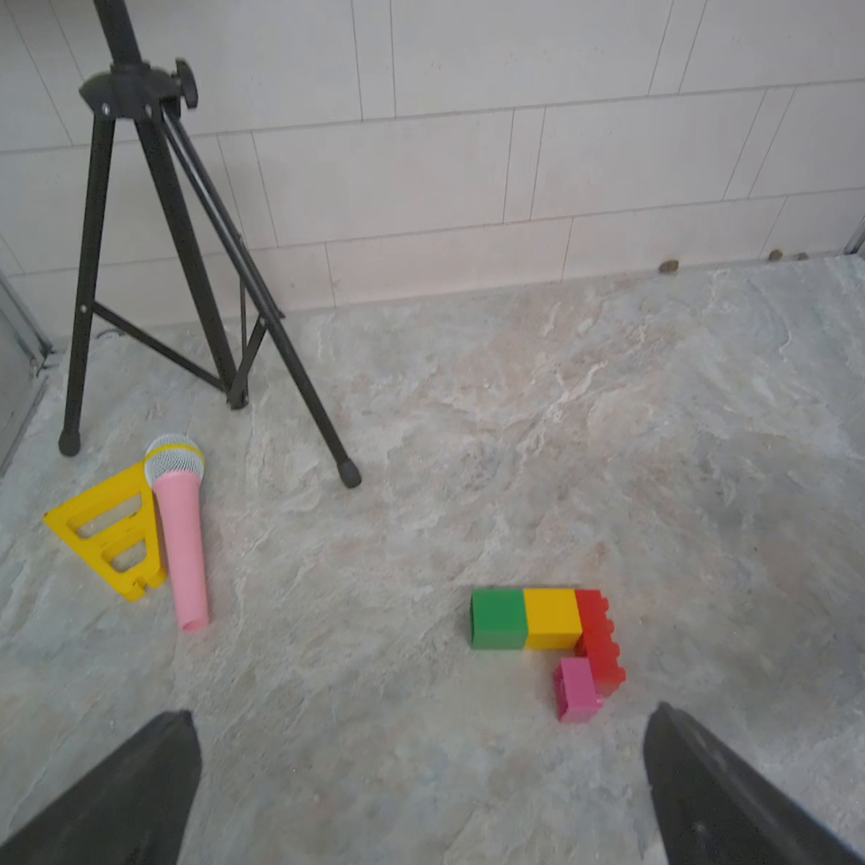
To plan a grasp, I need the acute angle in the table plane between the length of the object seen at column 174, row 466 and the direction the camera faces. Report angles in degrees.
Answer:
About 15 deg
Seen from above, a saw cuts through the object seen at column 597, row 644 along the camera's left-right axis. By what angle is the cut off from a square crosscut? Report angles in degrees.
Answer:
About 0 deg
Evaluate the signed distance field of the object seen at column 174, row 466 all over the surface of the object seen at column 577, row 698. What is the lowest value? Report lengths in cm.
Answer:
About 25.8 centimetres
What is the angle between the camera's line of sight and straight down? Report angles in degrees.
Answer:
About 43 deg
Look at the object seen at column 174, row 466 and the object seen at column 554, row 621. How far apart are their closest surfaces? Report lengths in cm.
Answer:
About 23.9 centimetres
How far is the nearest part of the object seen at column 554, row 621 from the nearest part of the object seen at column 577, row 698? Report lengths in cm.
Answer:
About 1.6 centimetres
